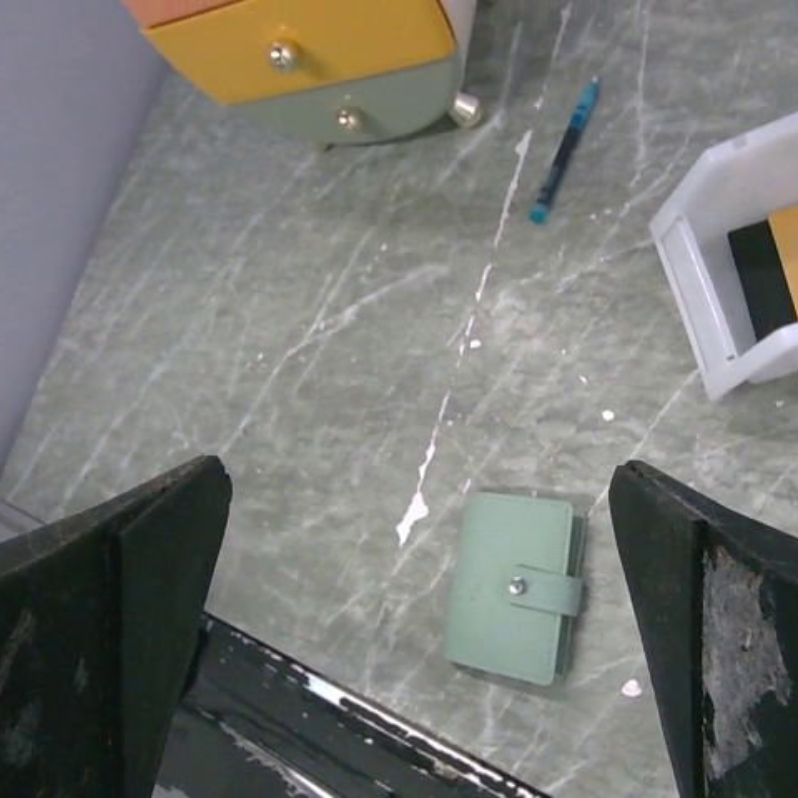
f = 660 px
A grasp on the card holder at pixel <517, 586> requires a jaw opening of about 81 mm.
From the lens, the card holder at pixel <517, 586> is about 386 mm away.
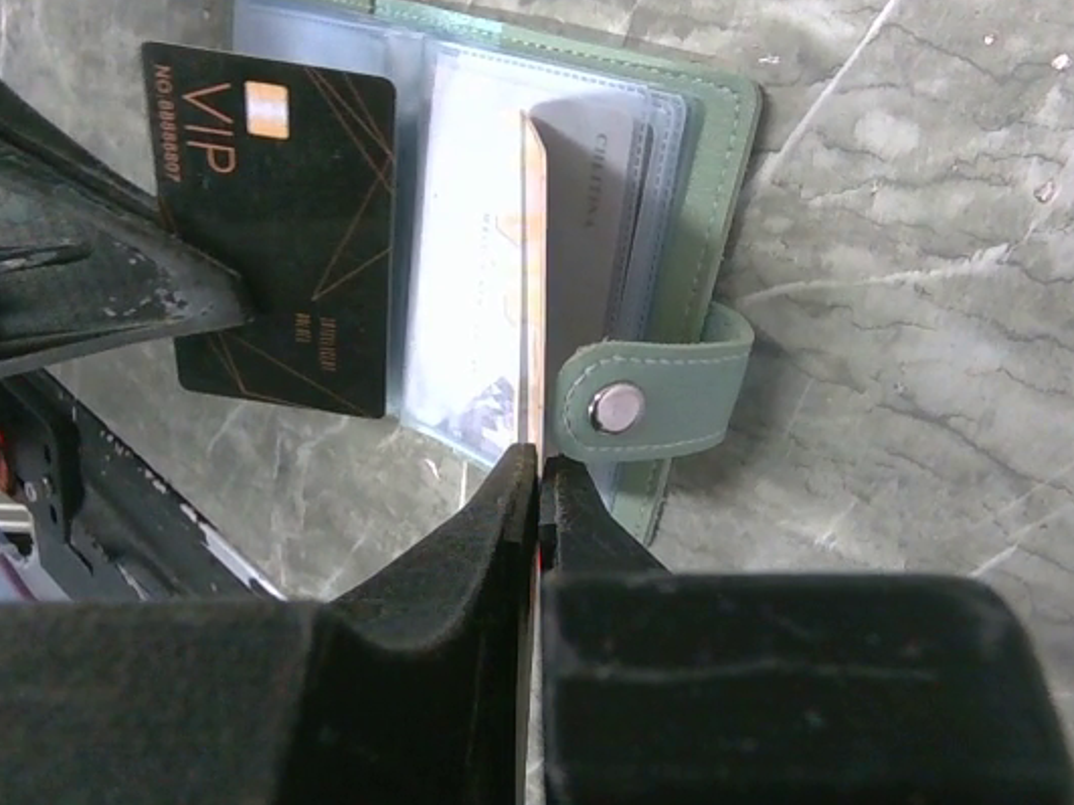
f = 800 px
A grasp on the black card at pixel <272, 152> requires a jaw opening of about 52 mm.
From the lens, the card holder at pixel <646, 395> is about 135 mm away.
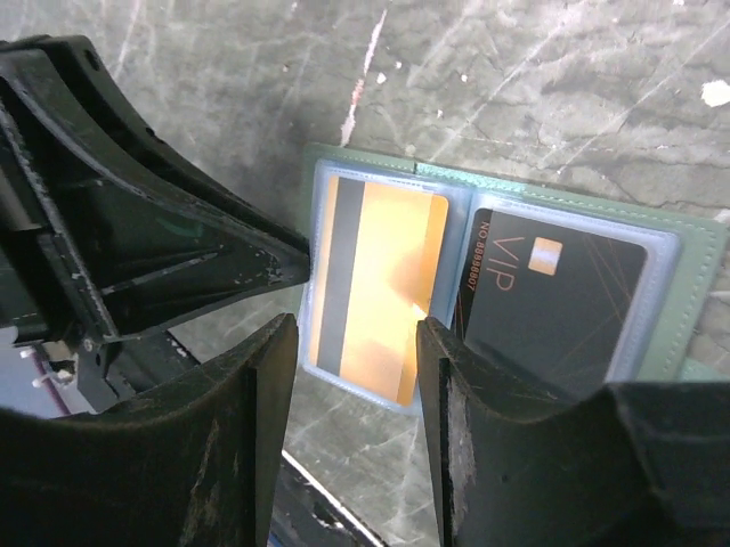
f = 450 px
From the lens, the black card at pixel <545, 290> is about 149 mm away.
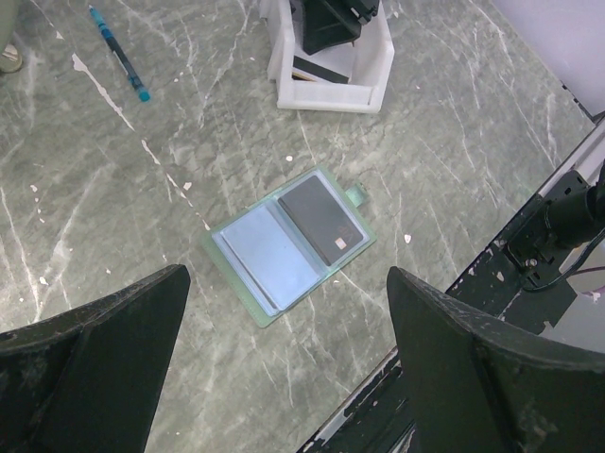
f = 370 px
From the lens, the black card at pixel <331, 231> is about 381 mm away.
